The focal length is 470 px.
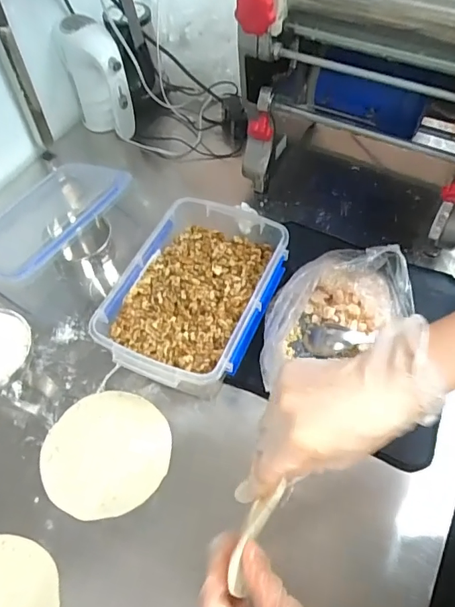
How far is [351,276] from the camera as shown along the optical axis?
61.6 cm

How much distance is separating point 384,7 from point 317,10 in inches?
2.96

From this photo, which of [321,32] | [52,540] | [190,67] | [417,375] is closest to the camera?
[417,375]

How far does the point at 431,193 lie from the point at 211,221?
40.1cm

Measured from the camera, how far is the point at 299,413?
1.017 feet

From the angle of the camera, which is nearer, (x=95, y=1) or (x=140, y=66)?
(x=95, y=1)

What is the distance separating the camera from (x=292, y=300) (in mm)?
610

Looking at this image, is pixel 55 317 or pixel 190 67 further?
pixel 190 67

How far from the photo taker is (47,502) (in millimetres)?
521

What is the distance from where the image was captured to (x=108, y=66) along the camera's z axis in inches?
28.98

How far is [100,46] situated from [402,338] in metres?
0.671

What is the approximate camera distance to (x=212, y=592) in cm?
33.6

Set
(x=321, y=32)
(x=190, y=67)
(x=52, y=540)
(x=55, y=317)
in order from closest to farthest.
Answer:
(x=52, y=540), (x=321, y=32), (x=55, y=317), (x=190, y=67)

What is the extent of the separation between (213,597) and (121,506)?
0.692 ft

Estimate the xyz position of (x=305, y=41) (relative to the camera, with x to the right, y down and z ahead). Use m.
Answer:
(0.096, -0.323, 0.580)

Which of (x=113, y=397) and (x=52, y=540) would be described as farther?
(x=113, y=397)

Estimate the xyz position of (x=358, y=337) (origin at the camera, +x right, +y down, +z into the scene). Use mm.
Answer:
(168, 43, 600)

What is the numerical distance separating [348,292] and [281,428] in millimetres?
336

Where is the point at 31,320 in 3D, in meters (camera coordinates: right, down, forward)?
(-0.296, 0.026, 0.709)

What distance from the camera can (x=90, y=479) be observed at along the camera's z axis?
1.746 ft

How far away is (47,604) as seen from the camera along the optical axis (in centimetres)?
46.5

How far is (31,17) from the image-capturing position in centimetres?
80.7

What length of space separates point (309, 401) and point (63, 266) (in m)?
0.474
